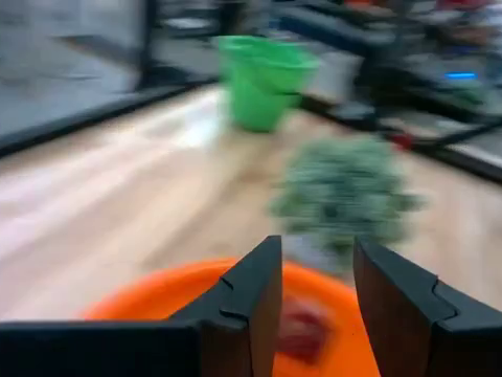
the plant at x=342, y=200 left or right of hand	Right
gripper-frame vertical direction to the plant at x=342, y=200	Down
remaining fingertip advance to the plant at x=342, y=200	178 mm
